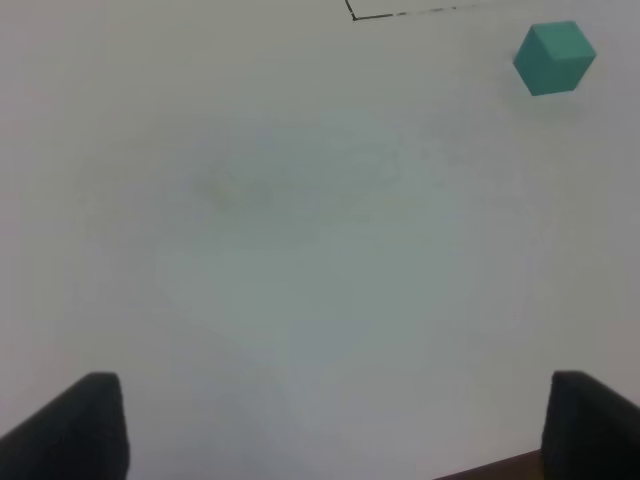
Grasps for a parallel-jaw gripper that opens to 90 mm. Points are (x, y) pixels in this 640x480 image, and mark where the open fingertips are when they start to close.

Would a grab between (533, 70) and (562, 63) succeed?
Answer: No

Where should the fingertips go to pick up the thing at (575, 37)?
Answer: [[519, 39], [559, 101]]

